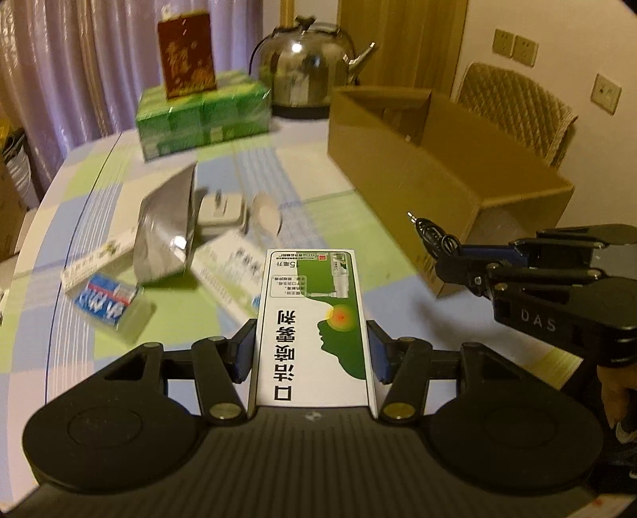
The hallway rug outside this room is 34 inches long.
### What distance separates the plug adapter located at [221, 211] from the camera, in cm?
35.6cm.

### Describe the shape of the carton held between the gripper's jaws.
It is a flat rectangular box.

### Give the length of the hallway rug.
34 inches

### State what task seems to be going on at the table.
Small packaged items seem to be getting picked up from the table, perhaps to be packed into a box.

### How far back from the lens is the steel kettle located at [311, 68], in cm?
57.1cm.

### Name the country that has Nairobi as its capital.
Nairobi is the capital of Kenya.

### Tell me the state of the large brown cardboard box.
Open at the top

